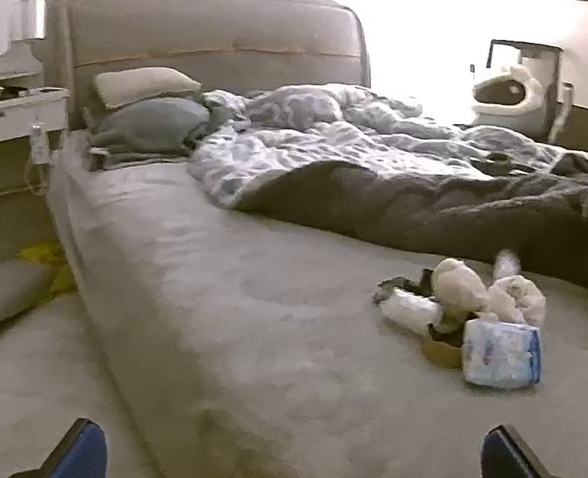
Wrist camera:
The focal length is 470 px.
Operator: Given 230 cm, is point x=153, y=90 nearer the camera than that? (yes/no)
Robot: Yes
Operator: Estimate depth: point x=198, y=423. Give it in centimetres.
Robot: About 45.1 cm
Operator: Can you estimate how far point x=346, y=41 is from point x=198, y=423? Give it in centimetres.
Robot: About 222.9 cm
